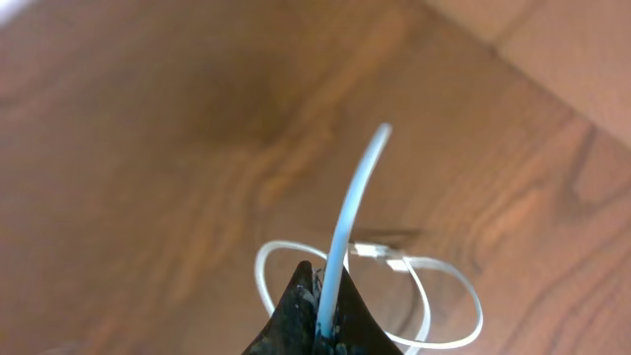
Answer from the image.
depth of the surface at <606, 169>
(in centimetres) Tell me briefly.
Approximately 29.9cm.
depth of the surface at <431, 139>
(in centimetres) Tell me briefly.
Approximately 30.6cm.
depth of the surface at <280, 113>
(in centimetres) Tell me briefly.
Approximately 31.1cm.
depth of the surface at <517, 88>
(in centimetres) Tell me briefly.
Approximately 31.7cm.
